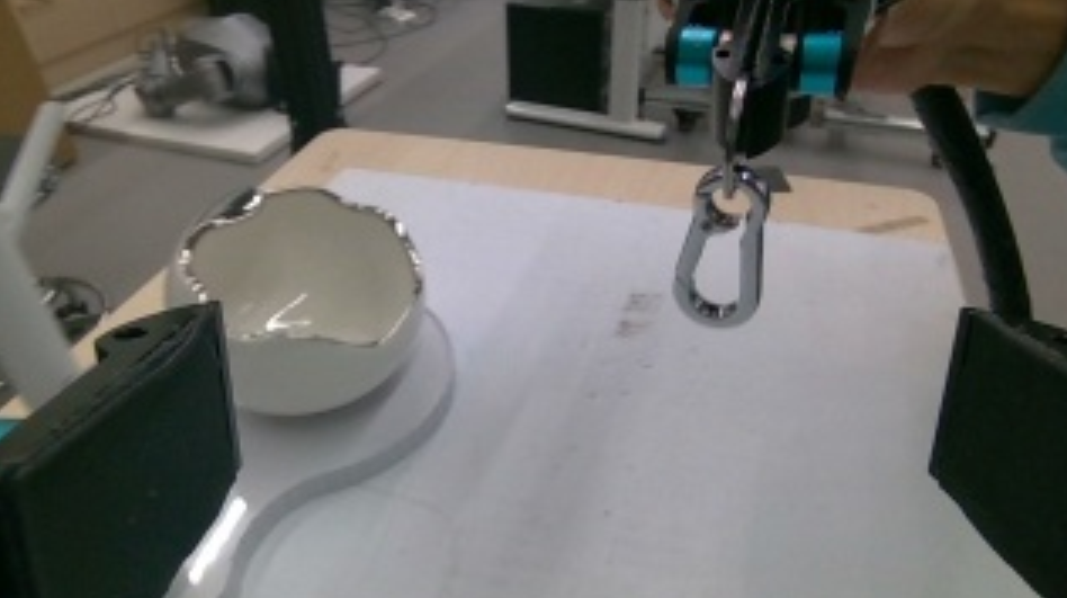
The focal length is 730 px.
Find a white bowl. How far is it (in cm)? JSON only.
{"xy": [302, 258], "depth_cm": 43.4}
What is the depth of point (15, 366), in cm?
23.5
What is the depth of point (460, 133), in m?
2.149
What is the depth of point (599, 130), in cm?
214.9
